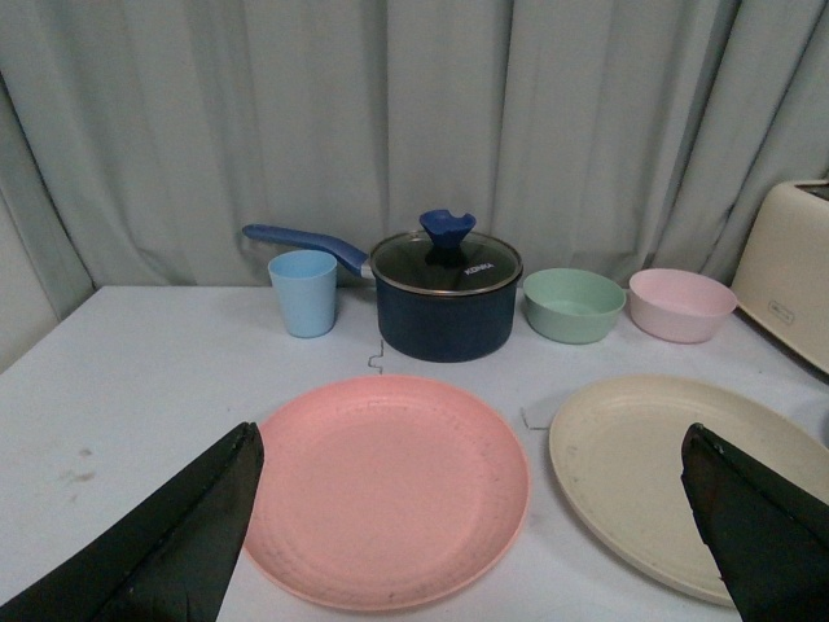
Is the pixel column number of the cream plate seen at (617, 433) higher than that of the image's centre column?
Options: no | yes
yes
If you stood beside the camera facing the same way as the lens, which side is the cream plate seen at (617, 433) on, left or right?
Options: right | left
right
